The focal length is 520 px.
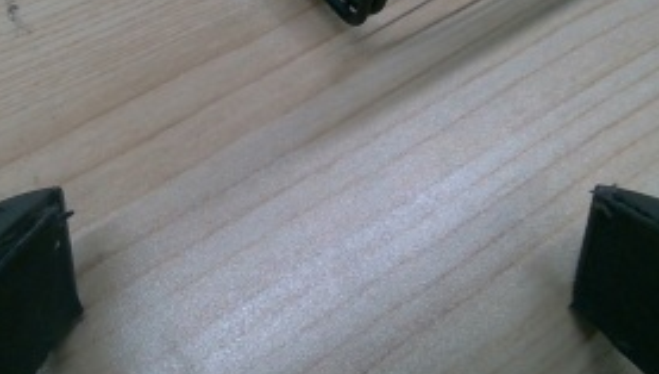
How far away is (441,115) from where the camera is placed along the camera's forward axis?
0.118m

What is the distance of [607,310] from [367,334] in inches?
1.51

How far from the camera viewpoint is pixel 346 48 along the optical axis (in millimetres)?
124

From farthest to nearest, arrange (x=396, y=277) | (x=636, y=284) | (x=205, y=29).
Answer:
(x=205, y=29) > (x=396, y=277) > (x=636, y=284)

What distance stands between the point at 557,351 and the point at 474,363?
1.5 cm

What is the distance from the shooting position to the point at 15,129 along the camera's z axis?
0.106 m

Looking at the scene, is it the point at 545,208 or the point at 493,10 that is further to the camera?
the point at 493,10

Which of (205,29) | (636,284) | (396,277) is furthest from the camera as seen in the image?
(205,29)

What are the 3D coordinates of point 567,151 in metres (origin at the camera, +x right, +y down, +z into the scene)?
(0.051, -0.008, 0.117)

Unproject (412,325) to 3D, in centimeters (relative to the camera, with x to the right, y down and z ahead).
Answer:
(1.5, 2.5, 9.8)

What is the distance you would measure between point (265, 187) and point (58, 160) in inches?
1.76

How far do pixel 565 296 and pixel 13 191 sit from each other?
11.1 cm

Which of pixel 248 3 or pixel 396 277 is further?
pixel 248 3

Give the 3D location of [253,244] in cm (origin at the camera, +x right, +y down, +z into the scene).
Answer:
(-1.5, 1.1, 10.1)

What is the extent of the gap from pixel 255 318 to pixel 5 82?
0.079 metres

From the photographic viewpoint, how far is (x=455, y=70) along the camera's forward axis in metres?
0.124

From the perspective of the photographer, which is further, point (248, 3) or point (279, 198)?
point (248, 3)

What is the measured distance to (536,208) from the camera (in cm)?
11.1

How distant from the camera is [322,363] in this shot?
0.093 meters

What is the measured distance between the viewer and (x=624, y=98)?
125 mm

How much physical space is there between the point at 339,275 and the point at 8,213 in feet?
0.191

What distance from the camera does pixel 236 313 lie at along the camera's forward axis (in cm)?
9.5

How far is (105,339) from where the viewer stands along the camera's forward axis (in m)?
0.090
